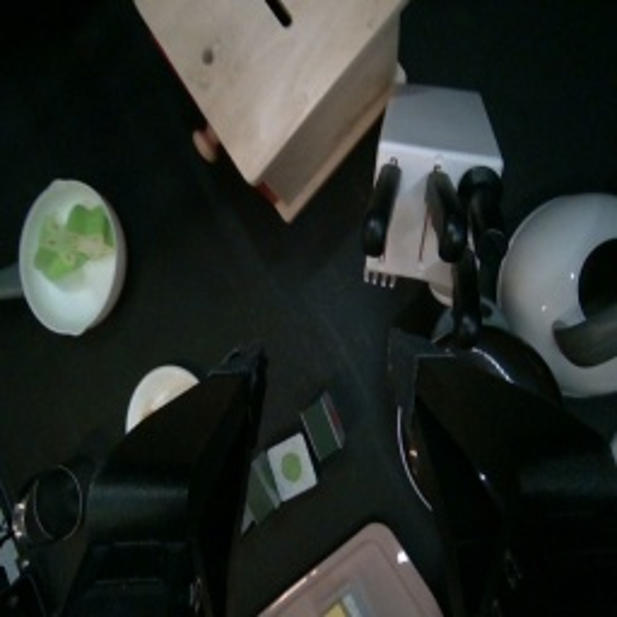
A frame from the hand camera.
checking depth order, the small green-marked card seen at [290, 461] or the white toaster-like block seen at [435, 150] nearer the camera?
When the small green-marked card seen at [290, 461] and the white toaster-like block seen at [435, 150] are compared by distance to the camera, the closer is the white toaster-like block.
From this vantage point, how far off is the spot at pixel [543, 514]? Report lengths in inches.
The z-distance from the camera to the spot at pixel [543, 514] is 2.8 inches.
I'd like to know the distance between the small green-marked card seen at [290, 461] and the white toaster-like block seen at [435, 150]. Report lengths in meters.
Going straight from the small green-marked card seen at [290, 461] to the white toaster-like block seen at [435, 150] covers 0.233 meters.
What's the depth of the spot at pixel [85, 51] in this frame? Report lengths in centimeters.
Along the camera's viewing axis, the spot at pixel [85, 51] is 41.0 centimeters out.
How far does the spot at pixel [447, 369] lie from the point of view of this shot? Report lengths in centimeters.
Seen from the camera, the spot at pixel [447, 369] lies at a depth of 10.8 centimeters.
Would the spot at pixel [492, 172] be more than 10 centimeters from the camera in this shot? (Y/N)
Y
